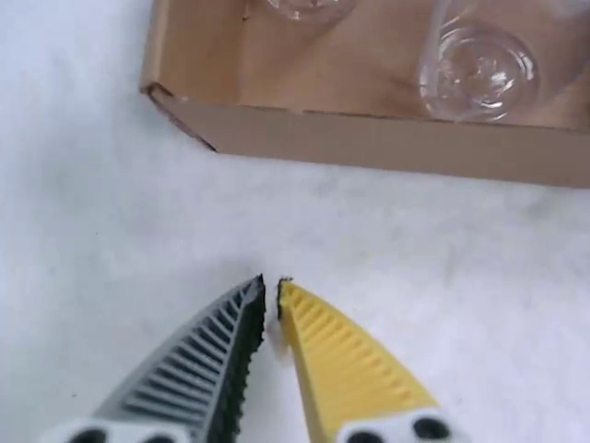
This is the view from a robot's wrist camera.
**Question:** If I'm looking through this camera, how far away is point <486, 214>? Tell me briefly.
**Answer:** Point <486, 214> appears at a camera distance of 14.1 centimeters.

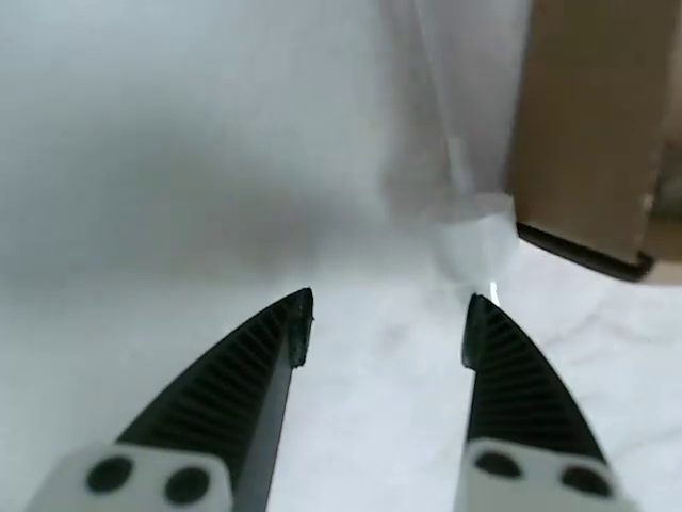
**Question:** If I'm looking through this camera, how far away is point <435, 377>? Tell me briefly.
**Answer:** Point <435, 377> appears at a camera distance of 15.4 centimeters.

